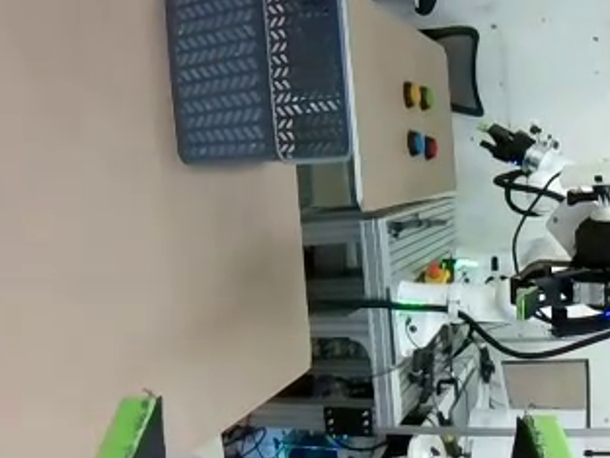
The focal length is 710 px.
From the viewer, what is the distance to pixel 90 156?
25.44 inches

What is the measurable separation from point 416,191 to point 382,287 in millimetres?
362

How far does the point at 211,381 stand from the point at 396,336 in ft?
3.94

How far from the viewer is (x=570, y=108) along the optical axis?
283.1cm

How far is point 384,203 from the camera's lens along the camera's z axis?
1.87 m

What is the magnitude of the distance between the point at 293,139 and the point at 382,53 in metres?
1.09

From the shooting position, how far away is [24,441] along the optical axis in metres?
0.54

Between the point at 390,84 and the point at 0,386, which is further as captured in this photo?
the point at 390,84

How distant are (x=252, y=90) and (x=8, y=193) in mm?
279

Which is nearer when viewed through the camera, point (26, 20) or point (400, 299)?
point (26, 20)

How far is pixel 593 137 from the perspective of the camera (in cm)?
281.4

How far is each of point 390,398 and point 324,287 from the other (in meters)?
0.38

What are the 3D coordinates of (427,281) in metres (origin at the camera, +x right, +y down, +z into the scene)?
(0.386, 0.164, 2.193)

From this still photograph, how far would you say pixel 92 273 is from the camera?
63.9 cm

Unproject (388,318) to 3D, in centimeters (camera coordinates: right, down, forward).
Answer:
(23.2, 24.8, 193.8)

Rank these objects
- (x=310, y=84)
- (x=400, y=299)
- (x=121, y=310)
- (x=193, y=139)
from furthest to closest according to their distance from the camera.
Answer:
(x=400, y=299) > (x=310, y=84) > (x=193, y=139) > (x=121, y=310)

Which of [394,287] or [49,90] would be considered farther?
[394,287]

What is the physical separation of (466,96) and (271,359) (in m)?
2.08

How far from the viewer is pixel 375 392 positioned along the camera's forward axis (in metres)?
2.05

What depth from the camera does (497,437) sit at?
186.0 cm

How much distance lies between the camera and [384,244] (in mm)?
1888

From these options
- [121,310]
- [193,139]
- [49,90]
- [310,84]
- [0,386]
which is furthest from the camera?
[310,84]

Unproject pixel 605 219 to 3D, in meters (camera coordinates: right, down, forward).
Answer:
(0.310, -0.012, 0.687)
